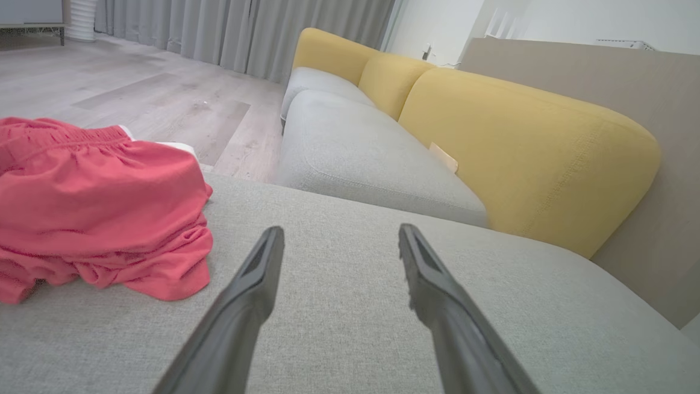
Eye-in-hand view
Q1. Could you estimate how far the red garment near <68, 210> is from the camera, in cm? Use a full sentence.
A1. The distance between the lens and the red garment near <68, 210> is 18.4 cm.

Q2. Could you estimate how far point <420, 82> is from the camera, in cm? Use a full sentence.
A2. The distance between the lens and point <420, 82> is 161.5 cm.

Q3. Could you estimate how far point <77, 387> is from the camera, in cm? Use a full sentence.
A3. The distance between the lens and point <77, 387> is 15.8 cm.

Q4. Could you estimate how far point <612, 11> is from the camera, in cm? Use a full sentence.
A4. The distance between the lens and point <612, 11> is 129.6 cm.

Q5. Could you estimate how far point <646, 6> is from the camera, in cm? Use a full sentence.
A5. The distance between the lens and point <646, 6> is 115.9 cm.

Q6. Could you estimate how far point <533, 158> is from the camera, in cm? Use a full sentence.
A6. The distance between the lens and point <533, 158> is 80.2 cm.

